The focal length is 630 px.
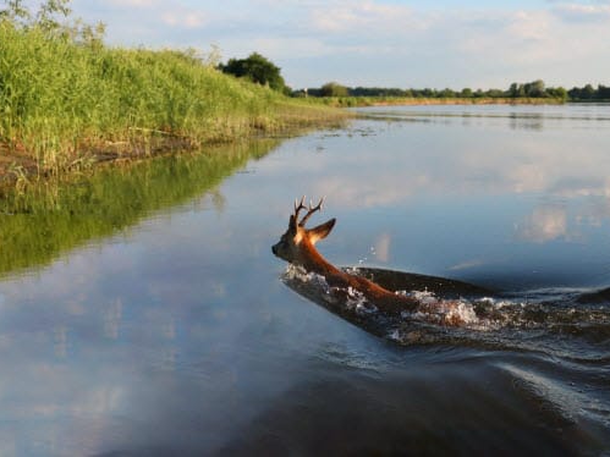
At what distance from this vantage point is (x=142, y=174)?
590 inches

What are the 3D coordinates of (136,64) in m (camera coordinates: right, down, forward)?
(-5.34, -5.20, 19.82)

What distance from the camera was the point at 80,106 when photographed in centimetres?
1482

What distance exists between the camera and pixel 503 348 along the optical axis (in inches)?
200

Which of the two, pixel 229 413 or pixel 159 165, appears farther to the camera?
pixel 159 165

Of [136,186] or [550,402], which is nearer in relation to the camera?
[550,402]

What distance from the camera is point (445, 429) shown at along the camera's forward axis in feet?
12.7

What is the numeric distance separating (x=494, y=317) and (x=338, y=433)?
250cm

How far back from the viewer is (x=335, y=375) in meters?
4.68

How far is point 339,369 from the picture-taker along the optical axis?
4.79 meters

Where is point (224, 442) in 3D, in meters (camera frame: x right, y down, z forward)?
(-0.48, 1.28, 3.75)

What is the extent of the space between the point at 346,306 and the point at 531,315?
5.67 ft

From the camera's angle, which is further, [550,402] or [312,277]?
[312,277]

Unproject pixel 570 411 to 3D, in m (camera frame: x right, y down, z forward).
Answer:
(1.71, 1.18, 4.02)

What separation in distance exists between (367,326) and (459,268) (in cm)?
208

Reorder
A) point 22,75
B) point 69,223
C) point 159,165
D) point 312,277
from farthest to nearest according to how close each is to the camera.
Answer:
point 159,165 > point 22,75 > point 69,223 > point 312,277

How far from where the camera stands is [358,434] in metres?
3.83

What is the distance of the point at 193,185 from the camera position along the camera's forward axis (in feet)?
44.8

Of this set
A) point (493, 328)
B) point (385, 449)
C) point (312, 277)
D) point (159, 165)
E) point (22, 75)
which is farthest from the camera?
point (159, 165)

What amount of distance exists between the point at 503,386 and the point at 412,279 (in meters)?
2.72

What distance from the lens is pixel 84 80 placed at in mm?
15269

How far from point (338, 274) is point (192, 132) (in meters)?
16.0

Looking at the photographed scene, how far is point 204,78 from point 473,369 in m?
21.5
